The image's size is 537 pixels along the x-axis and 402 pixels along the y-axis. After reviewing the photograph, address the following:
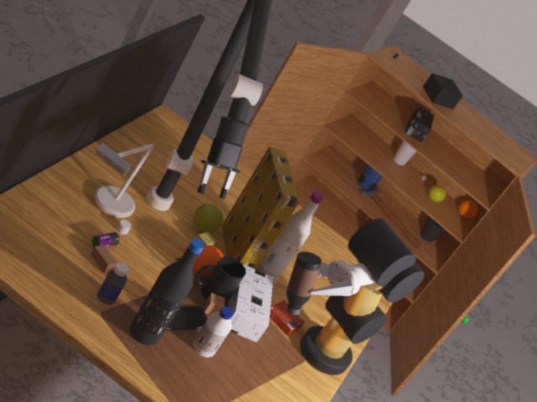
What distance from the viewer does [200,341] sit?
2.149 m

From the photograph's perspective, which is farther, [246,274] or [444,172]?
[444,172]

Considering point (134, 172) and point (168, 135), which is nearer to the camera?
point (134, 172)

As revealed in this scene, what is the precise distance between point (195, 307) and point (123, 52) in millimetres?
686

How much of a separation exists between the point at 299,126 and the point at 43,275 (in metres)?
1.561

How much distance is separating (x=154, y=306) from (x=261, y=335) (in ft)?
1.133

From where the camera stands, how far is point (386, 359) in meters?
3.488

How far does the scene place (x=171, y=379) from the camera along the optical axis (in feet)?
6.768

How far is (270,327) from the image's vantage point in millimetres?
2355

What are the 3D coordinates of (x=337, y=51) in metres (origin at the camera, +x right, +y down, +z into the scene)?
(0.245, -0.530, 3.254)

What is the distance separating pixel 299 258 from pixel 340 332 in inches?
16.42

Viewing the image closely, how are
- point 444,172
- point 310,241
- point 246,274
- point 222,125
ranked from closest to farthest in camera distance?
point 222,125 < point 246,274 < point 310,241 < point 444,172

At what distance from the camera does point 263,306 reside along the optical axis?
2.297 meters

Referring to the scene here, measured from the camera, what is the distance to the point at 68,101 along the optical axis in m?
2.265

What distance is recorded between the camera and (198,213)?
2.483 meters

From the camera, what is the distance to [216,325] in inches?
83.26

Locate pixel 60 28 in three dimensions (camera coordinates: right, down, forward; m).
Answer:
(-0.941, -0.781, 4.169)
